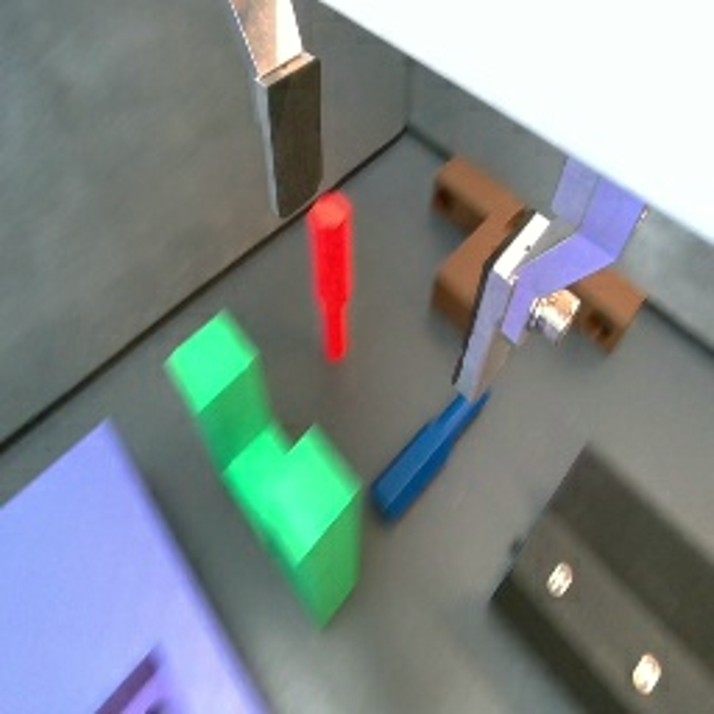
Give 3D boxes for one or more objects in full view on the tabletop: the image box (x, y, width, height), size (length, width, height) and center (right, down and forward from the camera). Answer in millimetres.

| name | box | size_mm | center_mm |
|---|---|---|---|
| green plastic block | [226, 427, 137, 198] | [69, 67, 99] | [-22, 55, 229] |
| green plastic block | [165, 312, 108, 159] | [36, 33, 99] | [-69, 32, 245] |
| red plastic peg | [307, 192, 47, 171] | [24, 21, 100] | [-17, -33, 295] |

